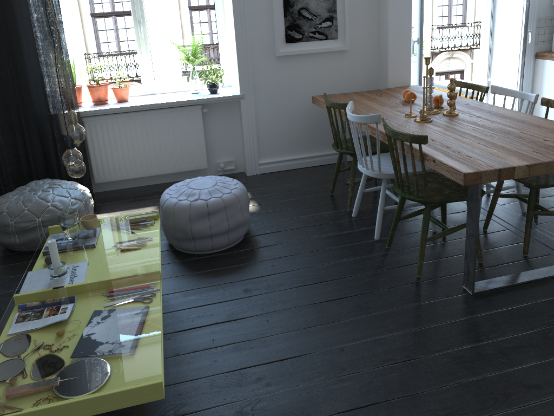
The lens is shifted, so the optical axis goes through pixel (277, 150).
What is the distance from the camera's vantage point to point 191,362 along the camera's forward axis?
2.11 m

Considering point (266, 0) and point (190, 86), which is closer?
point (266, 0)

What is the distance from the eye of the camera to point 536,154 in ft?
7.64

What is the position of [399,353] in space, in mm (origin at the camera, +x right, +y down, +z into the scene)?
(535, 884, 2079)

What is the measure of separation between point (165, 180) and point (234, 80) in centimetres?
112

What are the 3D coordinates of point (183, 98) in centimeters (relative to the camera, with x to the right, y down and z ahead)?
(-82, -46, 419)

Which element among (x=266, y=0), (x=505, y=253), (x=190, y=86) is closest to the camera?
(x=505, y=253)

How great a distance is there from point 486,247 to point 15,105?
3.54m

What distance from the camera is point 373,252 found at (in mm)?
2944

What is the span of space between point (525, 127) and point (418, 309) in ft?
4.17

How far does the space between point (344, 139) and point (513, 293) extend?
4.87 ft

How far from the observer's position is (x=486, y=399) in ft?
5.96

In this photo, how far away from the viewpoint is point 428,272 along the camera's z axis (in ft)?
8.80

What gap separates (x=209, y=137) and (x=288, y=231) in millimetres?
1471

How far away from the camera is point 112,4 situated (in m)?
4.25

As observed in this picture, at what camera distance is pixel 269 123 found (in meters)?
4.39

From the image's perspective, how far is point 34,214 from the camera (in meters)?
3.14

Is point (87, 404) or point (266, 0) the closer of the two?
point (87, 404)

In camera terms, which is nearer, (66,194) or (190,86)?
(66,194)

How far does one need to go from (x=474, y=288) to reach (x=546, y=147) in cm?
81

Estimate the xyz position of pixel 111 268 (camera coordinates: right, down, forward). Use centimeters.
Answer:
(-357, 252, 1027)

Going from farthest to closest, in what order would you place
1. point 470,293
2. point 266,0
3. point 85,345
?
point 85,345, point 266,0, point 470,293

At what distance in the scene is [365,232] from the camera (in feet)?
10.5
